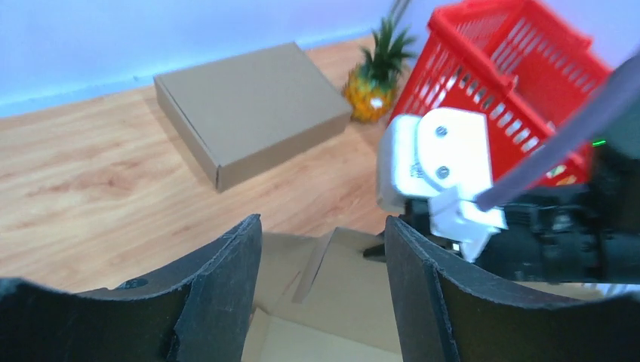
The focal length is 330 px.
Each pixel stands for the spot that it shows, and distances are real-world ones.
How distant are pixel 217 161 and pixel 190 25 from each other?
0.864ft

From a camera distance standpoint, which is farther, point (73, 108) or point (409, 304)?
point (73, 108)

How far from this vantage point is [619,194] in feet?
0.44

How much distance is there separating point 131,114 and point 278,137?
234 millimetres

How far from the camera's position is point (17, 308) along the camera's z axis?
34mm

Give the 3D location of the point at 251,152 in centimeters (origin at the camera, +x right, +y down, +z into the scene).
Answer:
(-10.4, -4.4, 46.0)

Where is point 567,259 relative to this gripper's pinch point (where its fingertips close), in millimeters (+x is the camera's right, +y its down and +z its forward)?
(130, 22, 22)

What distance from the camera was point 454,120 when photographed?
14.5cm

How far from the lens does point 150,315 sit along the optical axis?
0.05 metres

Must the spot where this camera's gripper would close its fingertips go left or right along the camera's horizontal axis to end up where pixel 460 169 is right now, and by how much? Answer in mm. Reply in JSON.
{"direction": "right", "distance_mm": 57}

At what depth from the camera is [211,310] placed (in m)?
0.08

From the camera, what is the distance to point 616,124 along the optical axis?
124mm

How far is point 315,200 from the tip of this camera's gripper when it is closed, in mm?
375

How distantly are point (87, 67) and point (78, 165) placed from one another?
0.16 m

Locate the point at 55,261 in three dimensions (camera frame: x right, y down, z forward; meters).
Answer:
(-0.315, 0.090, 0.375)

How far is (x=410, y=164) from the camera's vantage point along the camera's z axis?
13.6 cm

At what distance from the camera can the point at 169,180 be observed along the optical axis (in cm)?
46.7

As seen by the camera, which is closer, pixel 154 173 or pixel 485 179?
pixel 485 179

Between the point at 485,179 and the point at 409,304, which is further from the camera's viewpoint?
the point at 485,179

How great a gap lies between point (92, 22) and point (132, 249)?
1.033 ft

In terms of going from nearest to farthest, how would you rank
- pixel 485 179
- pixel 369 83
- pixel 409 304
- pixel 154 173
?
pixel 409 304, pixel 485 179, pixel 154 173, pixel 369 83

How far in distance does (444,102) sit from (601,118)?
0.46 metres

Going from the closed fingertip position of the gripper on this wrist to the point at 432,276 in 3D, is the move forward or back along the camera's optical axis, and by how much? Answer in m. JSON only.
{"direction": "back", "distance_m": 0.064}

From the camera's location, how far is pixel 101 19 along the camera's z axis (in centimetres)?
44.5

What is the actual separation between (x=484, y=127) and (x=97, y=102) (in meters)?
0.55

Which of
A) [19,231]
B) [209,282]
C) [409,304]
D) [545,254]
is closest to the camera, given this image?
[209,282]

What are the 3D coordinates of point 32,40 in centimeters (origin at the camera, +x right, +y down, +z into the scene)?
(-37.8, -18.6, 41.7)
